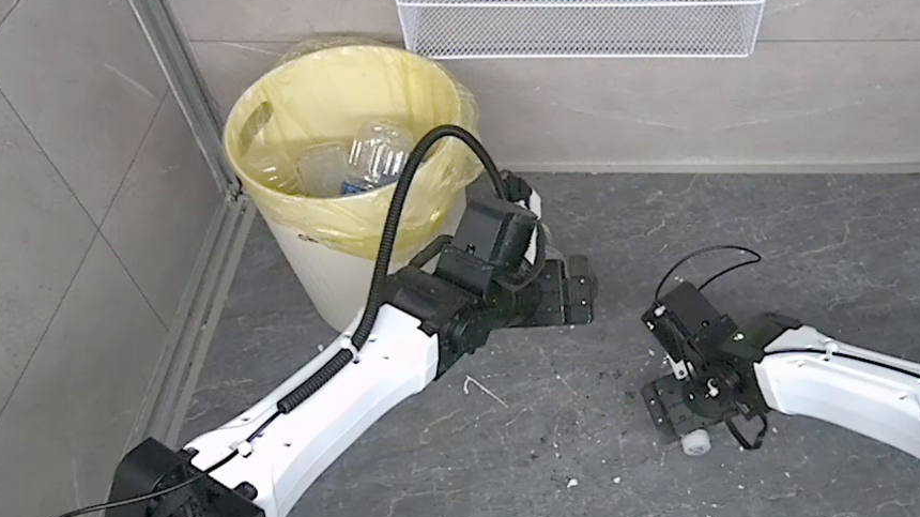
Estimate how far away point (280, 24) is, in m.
1.068
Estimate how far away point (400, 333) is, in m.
0.567
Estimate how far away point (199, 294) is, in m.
1.141
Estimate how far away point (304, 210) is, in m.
0.798
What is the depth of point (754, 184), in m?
1.222
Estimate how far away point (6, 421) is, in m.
0.778
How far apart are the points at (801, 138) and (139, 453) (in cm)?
102.9
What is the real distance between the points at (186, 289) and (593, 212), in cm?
61.4
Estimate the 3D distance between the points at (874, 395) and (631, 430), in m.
0.432
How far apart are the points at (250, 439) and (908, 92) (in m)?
1.037
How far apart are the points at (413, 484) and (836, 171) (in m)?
0.799
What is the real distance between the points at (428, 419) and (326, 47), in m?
0.472
